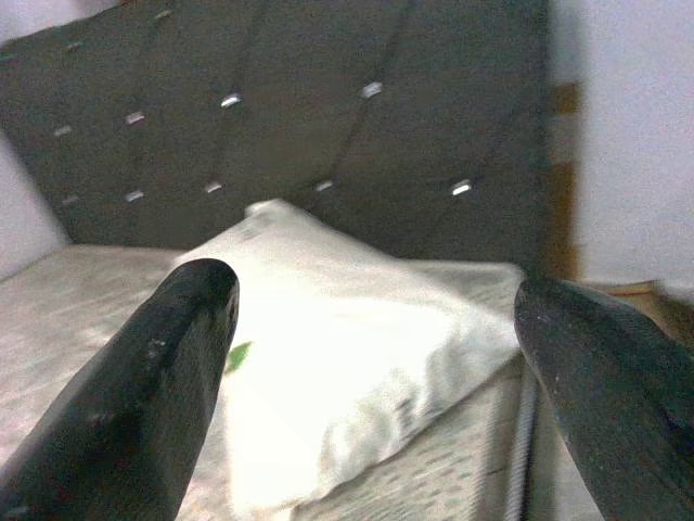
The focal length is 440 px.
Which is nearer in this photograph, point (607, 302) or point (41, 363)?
point (607, 302)

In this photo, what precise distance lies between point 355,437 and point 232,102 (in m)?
0.651

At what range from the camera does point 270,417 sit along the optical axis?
46.5cm

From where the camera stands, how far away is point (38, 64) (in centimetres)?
97.4

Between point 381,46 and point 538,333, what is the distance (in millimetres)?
679

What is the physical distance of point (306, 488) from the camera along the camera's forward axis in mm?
446

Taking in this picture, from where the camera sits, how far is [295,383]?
0.474 meters

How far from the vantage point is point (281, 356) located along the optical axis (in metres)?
0.500

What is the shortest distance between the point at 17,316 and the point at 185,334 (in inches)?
46.09

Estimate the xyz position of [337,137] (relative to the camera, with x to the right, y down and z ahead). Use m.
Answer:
(-0.022, -0.220, 0.789)

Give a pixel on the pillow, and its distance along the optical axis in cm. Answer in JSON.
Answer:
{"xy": [347, 338], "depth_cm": 50.0}

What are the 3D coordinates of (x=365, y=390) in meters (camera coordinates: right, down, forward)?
(0.017, 0.137, 0.466)

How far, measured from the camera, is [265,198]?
0.921m

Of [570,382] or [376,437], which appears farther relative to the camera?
[376,437]

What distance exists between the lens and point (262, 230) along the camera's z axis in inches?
29.06

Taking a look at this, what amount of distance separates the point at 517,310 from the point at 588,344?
1.19 inches

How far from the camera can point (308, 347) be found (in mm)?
499

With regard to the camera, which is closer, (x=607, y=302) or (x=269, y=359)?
(x=607, y=302)
